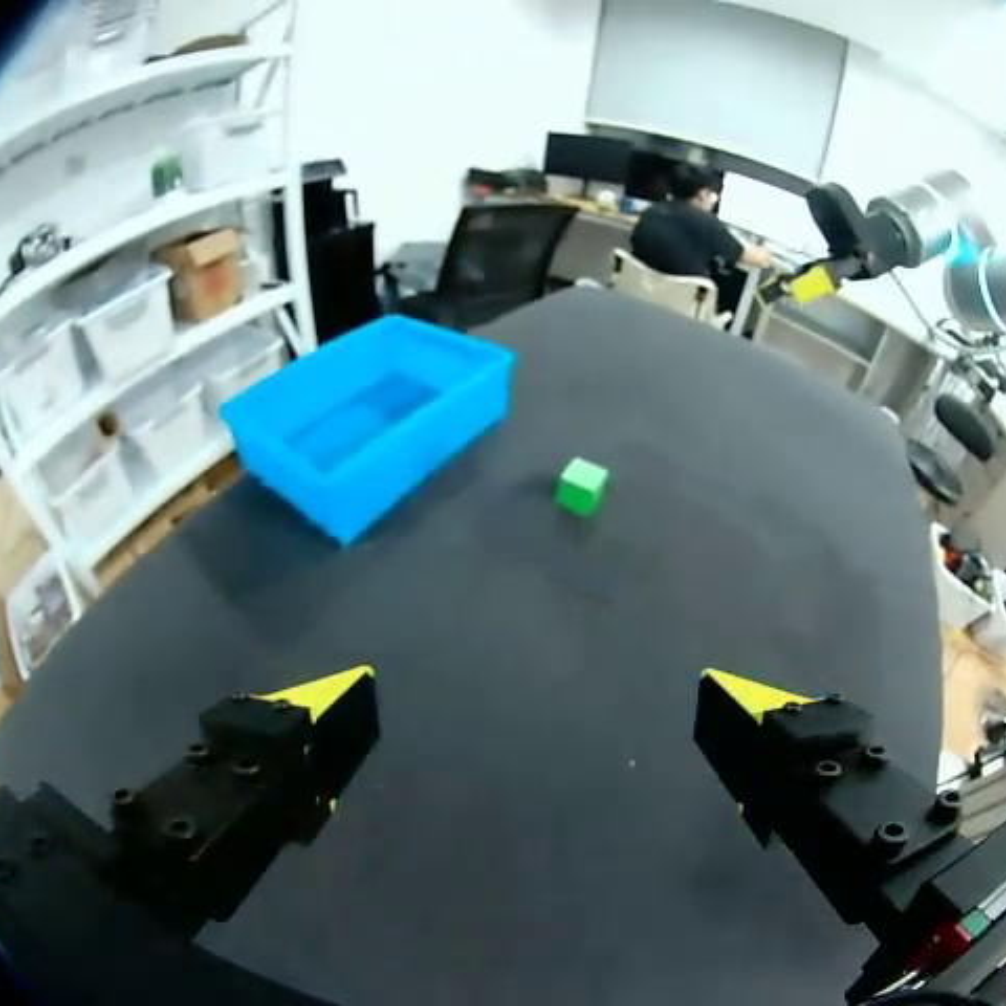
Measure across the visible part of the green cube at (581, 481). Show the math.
Physical span: about 4.4 cm
Opposite edges: (570, 512), (590, 461)
Span in pixels = sqrt((590 - 570)^2 + (512 - 461)^2) = 55 px
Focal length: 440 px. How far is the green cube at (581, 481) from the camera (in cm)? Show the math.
Depth = focal length * physical span / span in pixels = 440 * 4.4 / 55 = 35.2 cm
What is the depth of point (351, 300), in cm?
152.9
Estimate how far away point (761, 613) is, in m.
0.310
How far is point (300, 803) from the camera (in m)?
0.067
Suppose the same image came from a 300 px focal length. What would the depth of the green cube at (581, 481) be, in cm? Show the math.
Depth = focal length * physical span / span in pixels = 300 * 4.4 / 55 = 24.0 cm
